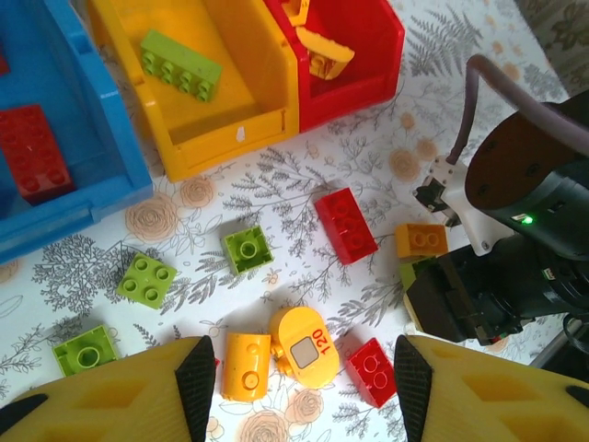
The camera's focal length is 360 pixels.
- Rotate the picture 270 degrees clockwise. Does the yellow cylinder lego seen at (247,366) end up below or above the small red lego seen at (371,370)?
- Below.
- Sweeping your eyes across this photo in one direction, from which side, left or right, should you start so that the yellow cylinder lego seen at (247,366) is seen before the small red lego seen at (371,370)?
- Left.
